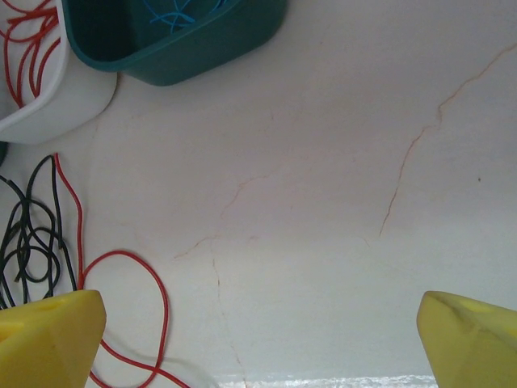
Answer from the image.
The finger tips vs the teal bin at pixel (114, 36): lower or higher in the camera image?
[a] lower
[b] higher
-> a
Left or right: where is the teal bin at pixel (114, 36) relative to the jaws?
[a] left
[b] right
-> a
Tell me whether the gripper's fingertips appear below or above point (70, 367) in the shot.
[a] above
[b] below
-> a
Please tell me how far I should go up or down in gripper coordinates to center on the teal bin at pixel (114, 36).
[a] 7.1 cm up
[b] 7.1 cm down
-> a
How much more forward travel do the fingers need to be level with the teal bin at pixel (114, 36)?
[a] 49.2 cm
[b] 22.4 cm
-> b
